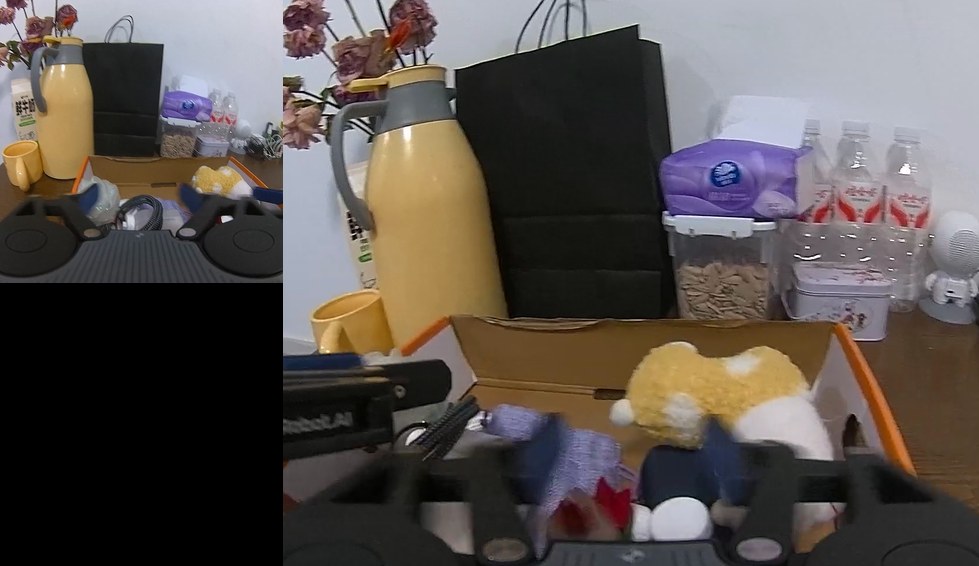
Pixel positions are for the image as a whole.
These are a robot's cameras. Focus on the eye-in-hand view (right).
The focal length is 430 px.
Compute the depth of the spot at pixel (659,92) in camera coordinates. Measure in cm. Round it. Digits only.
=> 44
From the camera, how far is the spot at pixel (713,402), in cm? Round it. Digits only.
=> 22
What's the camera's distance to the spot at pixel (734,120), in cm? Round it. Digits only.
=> 44
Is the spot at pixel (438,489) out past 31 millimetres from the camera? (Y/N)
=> Y
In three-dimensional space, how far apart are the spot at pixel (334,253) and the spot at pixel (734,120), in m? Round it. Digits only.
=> 0.82
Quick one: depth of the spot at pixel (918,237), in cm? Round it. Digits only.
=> 42
